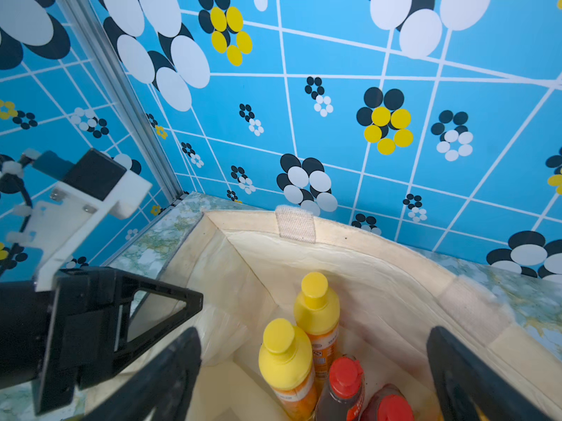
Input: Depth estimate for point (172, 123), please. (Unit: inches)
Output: It's about 25.5 in away.
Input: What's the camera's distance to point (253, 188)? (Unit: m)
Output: Estimated at 0.668 m.
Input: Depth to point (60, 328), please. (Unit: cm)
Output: Its depth is about 14.5 cm.
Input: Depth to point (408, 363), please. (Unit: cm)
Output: 28.4 cm from the camera.
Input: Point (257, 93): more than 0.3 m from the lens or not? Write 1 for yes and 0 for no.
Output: 1
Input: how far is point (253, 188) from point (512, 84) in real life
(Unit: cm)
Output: Close to 55.9 cm.
